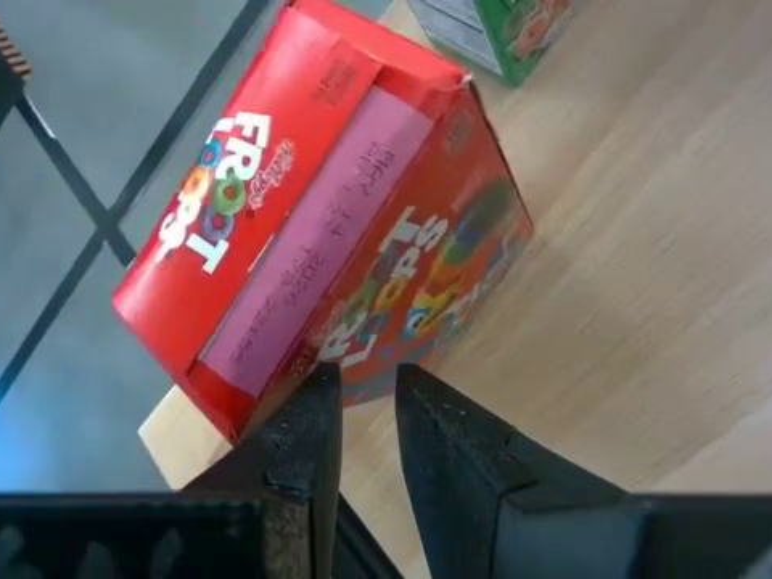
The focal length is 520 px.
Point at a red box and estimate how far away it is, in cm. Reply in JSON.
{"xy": [343, 230], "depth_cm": 8.4}
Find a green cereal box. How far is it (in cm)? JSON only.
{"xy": [497, 32], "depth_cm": 15.7}
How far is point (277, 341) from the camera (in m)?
0.088
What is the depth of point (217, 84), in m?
1.551
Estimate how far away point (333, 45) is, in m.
0.083
